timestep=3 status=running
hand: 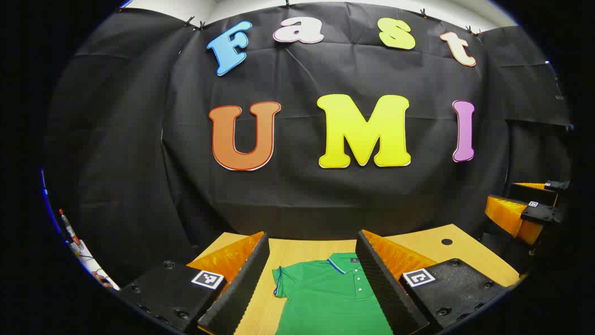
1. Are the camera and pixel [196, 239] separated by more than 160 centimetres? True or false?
False
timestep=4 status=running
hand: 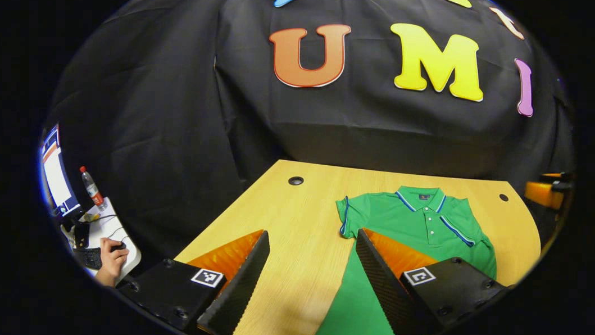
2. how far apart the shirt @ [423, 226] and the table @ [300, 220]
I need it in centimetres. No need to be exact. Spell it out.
Thirty-two centimetres
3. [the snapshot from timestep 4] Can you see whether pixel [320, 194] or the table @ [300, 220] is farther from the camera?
Pixel [320, 194]
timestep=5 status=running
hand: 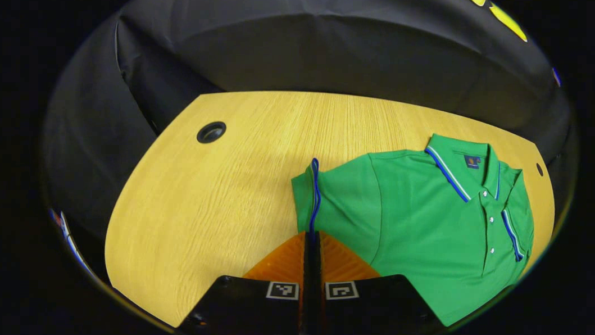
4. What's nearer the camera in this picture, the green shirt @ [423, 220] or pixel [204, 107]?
The green shirt @ [423, 220]
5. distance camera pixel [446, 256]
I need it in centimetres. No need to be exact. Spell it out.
Eleven centimetres
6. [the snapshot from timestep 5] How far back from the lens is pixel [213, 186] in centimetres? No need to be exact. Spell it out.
Twenty centimetres
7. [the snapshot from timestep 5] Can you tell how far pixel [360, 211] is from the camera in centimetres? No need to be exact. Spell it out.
Seventeen centimetres
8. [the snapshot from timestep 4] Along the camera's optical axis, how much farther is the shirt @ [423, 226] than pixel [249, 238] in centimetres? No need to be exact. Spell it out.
Twenty-two centimetres
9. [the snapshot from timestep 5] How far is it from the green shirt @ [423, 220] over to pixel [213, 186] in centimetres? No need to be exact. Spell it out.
Twenty-four centimetres
